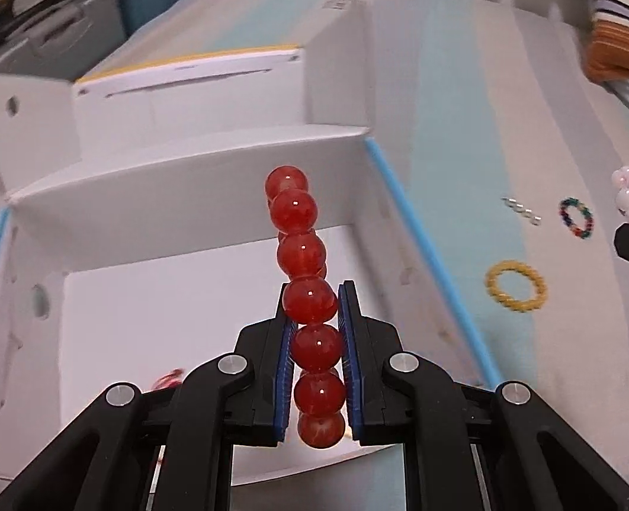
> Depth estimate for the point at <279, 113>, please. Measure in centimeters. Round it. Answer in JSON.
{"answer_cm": 48}
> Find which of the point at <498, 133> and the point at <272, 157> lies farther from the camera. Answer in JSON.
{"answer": "point at <498, 133>"}
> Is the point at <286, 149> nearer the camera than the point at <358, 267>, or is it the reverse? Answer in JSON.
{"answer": "point at <286, 149>"}
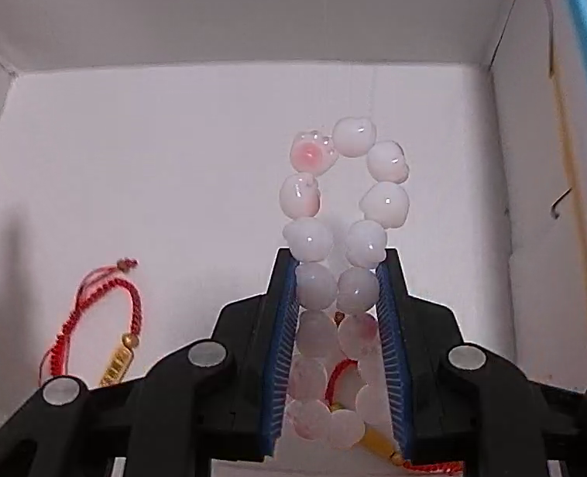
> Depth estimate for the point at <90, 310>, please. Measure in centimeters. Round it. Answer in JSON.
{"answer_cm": 24}
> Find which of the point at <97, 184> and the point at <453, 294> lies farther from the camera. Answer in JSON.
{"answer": "point at <97, 184>"}
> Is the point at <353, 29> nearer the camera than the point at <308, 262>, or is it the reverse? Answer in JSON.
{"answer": "point at <308, 262>"}
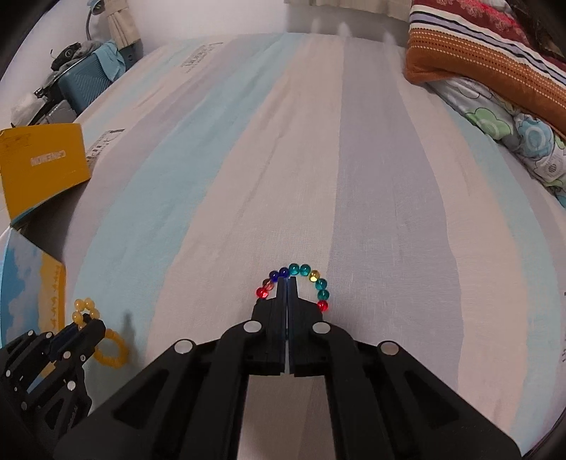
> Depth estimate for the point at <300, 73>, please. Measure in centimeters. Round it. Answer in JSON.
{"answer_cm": 44}
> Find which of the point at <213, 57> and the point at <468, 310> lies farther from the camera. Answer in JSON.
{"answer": "point at <213, 57>"}
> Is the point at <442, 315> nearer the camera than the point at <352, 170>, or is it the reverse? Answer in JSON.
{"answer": "point at <442, 315>"}
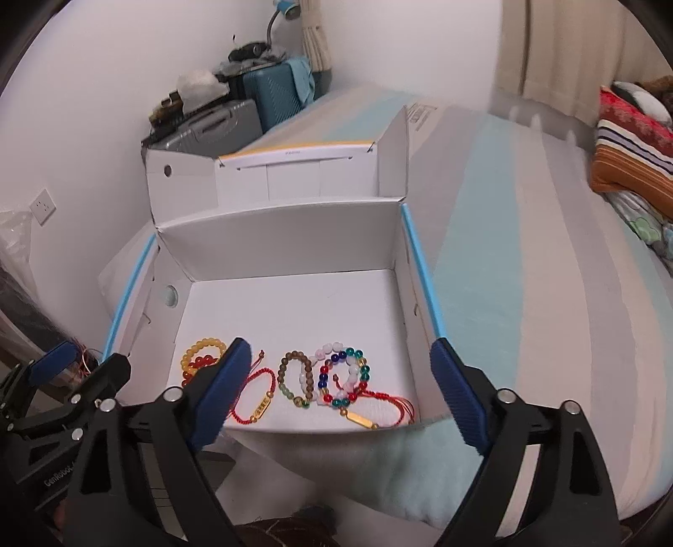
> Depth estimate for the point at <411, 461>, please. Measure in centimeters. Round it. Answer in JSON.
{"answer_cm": 21}
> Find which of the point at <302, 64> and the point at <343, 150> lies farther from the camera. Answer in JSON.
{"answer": "point at <302, 64>"}
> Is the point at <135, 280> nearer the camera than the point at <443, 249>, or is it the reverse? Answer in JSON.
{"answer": "point at <135, 280>"}
